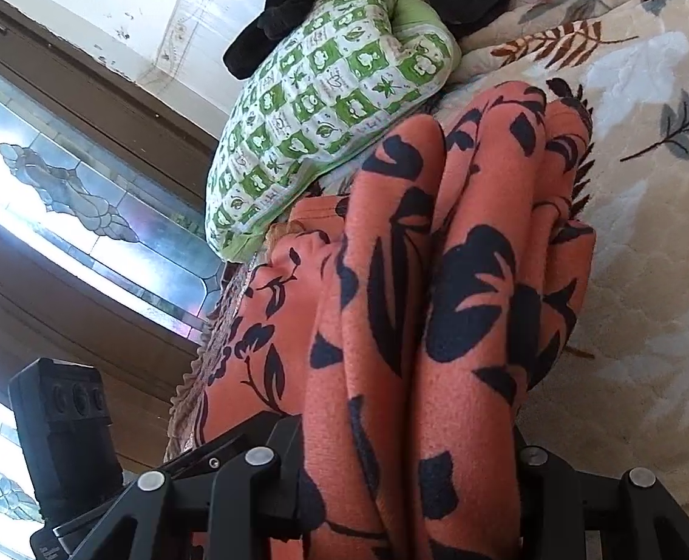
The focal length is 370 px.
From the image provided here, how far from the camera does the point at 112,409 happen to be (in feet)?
2.627

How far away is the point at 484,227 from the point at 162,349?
40.54 inches

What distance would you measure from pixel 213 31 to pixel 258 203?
691 millimetres

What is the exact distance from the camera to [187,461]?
0.145 m

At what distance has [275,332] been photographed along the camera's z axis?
0.637 ft

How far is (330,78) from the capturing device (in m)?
0.388

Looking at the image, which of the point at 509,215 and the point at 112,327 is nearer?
the point at 509,215

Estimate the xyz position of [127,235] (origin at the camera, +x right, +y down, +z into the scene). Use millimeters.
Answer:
(-622, -125, 930)

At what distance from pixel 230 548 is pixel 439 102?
463 mm

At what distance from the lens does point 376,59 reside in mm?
348

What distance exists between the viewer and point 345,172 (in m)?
0.502

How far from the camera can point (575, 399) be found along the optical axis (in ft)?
0.478

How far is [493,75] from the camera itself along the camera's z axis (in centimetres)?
34.8

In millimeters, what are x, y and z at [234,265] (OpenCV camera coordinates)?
(-224, -29, 737)

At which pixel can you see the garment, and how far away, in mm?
(445,282), 69 mm

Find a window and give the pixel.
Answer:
(50,192)

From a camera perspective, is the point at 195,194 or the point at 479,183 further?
the point at 195,194

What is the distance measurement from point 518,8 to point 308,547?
1.627 feet

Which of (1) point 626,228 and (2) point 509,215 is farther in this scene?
(1) point 626,228
